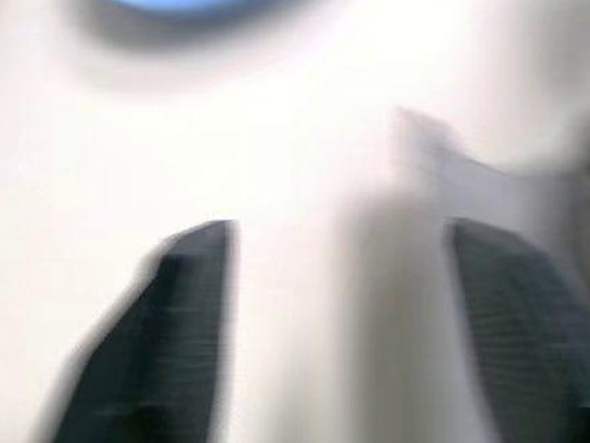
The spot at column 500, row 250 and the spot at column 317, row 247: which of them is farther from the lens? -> The spot at column 317, row 247.
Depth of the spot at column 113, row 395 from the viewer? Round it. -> 6 centimeters.
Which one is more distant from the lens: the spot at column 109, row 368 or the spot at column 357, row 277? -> The spot at column 357, row 277.
